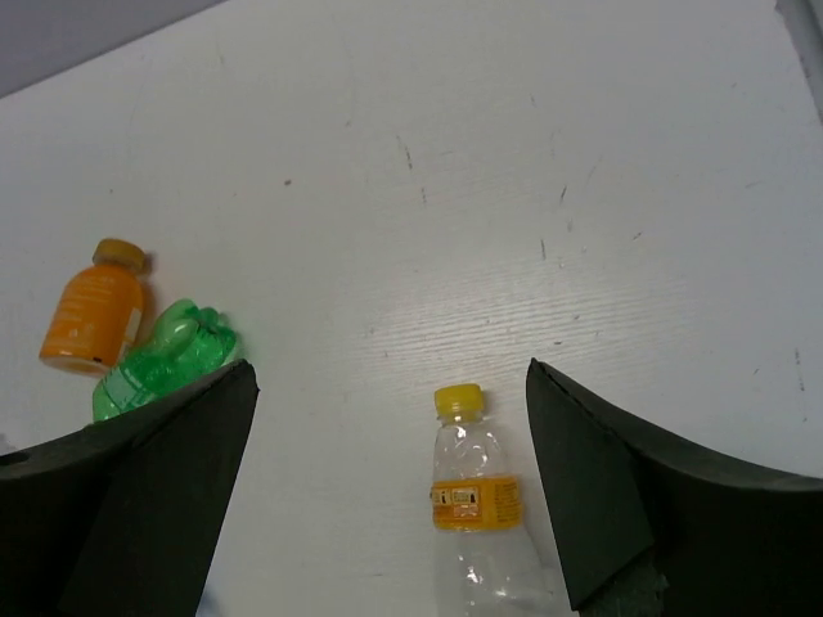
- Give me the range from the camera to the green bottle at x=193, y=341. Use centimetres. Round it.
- ~40 centimetres
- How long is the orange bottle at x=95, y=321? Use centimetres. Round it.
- ~12 centimetres
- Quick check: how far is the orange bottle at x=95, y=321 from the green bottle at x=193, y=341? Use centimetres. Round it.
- ~9 centimetres
